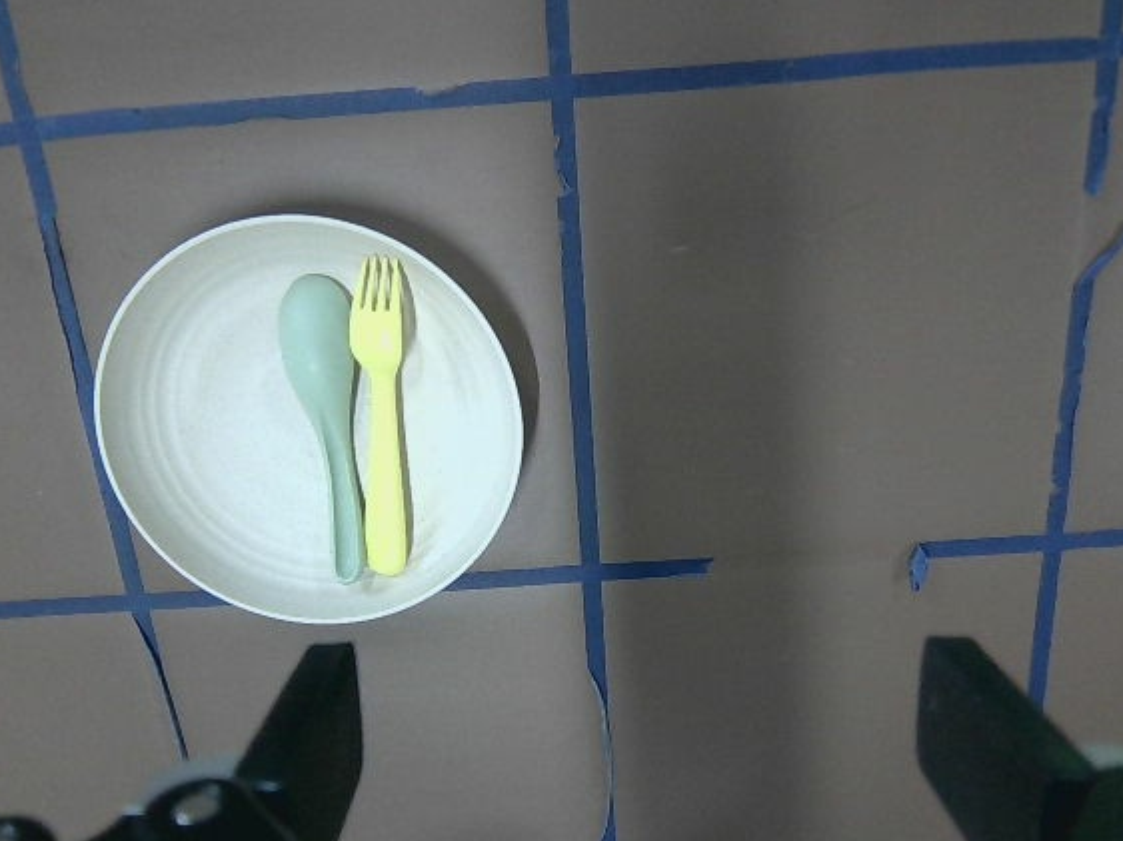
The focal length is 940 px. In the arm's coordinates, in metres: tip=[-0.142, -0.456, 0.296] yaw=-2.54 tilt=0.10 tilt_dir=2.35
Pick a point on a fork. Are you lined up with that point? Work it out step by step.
Fork: at (378, 302)
Spot straight below the gripper: (595, 331)
Error right in the picture ≈ -0.098 m
Error up in the picture ≈ 0.019 m
Picture right, in the arm's axes = (cos(yaw), sin(yaw)) = (cos(-2.54), sin(-2.54)) = (-0.824, -0.566)
Picture up, in the arm's axes = (-sin(yaw), cos(yaw)) = (0.566, -0.824)
Move = error right * picture right + error up * picture up = -0.098 * (-0.824, -0.566) + 0.019 * (0.566, -0.824) = (0.092, 0.040) m
Target = tip + move = (-0.142, -0.456) + (0.092, 0.040) = (-0.050, -0.416) m
Distance to move = sqrt(0.092^2 + 0.040^2) = 0.100 m
Lined up (within 0.02 m)? 0.100 >= 0.02, so no
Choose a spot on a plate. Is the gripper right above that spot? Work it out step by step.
Plate: at (204, 432)
Spot straight below the gripper: (595, 331)
Error right in the picture ≈ -0.193 m
Error up in the picture ≈ -0.046 m
Picture right, in the arm's axes = (cos(yaw), sin(yaw)) = (cos(-2.54), sin(-2.54)) = (-0.824, -0.566)
Picture up, in the arm's axes = (-sin(yaw), cos(yaw)) = (0.566, -0.824)
Move = error right * picture right + error up * picture up = -0.193 * (-0.824, -0.566) + (-0.046) * (0.566, -0.824) = (0.133, 0.147) m
Target = tip + move = (-0.142, -0.456) + (0.133, 0.147) = (-0.009, -0.309) m
Distance to move = sqrt(0.133^2 + 0.147^2) = 0.198 m
Lined up (within 0.02 m)? 0.198 >= 0.02, so no
